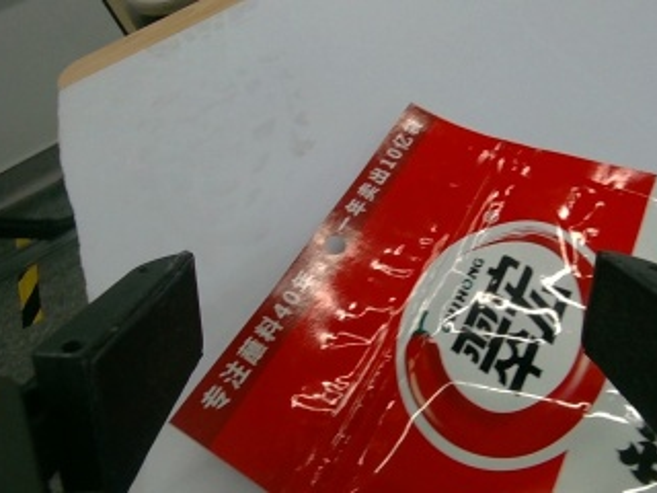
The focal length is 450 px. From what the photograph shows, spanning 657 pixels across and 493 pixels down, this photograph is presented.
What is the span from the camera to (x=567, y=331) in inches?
5.40

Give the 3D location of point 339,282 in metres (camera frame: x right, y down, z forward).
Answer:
(0.004, 0.013, 0.158)

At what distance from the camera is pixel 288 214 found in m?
0.202

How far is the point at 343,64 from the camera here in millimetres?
258

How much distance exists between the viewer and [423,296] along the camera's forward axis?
0.506ft

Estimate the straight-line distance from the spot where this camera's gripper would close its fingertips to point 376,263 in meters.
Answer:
0.049

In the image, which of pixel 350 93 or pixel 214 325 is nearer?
pixel 214 325

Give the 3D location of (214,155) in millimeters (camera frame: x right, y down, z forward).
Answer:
(-60, -49, 239)

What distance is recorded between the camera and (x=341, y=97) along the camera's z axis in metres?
0.241

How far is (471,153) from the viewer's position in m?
0.184

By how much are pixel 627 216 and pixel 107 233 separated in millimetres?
227

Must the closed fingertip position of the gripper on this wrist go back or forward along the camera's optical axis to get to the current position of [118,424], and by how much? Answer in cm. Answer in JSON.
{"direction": "back", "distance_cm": 4.7}

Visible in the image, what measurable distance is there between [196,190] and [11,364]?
0.960 m

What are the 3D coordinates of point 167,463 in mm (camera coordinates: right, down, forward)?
(-54, 73, 151)

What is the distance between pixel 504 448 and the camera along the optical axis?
0.124m

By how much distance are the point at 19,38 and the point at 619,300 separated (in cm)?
138.3

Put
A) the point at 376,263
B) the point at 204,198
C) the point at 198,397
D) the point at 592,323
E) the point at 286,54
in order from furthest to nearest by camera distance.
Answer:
the point at 286,54
the point at 204,198
the point at 376,263
the point at 198,397
the point at 592,323

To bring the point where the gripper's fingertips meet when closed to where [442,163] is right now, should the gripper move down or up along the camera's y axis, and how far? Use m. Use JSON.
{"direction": "up", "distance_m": 0.042}

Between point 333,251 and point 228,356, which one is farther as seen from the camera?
point 333,251

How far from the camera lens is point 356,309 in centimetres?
15.3

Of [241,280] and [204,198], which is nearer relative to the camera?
[241,280]

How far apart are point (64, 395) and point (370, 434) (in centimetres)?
9.4

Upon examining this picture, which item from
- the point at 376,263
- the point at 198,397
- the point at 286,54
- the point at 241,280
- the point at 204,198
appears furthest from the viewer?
the point at 286,54

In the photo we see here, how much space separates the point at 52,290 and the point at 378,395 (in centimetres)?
109.3

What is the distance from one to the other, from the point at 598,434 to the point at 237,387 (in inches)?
4.14

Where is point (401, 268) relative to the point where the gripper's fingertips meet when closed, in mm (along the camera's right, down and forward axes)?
(13, 0, 47)

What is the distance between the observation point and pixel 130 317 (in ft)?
0.232
